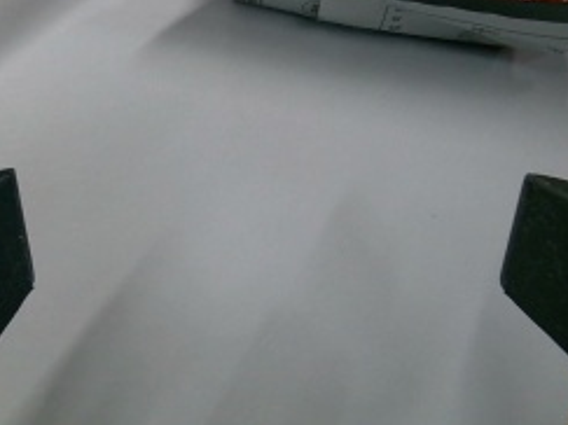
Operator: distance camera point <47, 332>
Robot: 4.7 inches
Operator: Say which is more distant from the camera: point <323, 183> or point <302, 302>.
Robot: Point <323, 183>
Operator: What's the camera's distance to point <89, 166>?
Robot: 5.7 inches
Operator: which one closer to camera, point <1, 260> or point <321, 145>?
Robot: Point <1, 260>
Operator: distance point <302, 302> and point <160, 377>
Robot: 1.6 inches
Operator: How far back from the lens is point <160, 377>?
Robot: 4.6 inches
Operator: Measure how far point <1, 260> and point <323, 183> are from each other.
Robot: 3.9 inches
